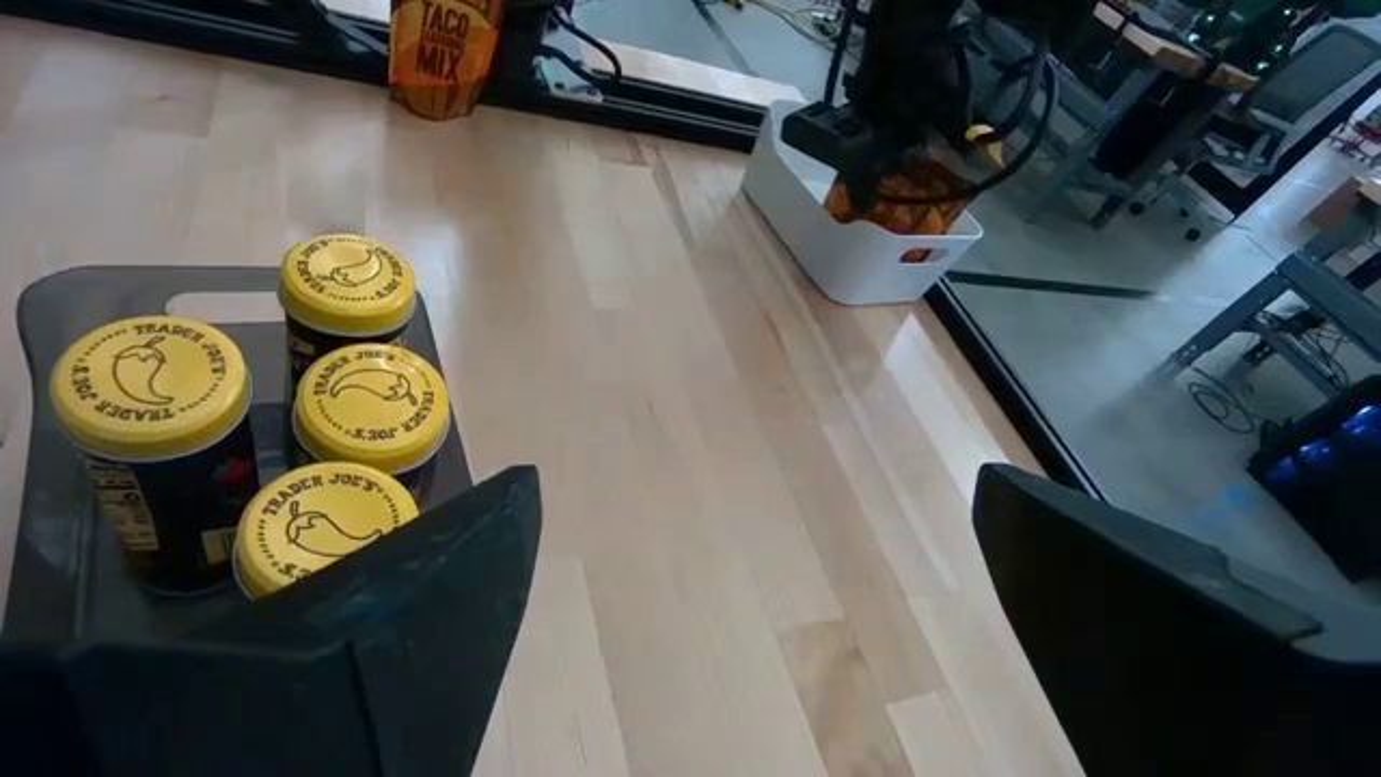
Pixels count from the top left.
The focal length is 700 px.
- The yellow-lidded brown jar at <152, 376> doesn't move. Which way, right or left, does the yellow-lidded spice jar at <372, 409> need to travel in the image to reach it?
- left
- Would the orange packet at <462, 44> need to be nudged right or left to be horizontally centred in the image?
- right
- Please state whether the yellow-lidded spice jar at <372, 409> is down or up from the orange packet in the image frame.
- down
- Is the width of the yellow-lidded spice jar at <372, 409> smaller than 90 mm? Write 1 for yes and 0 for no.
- 1
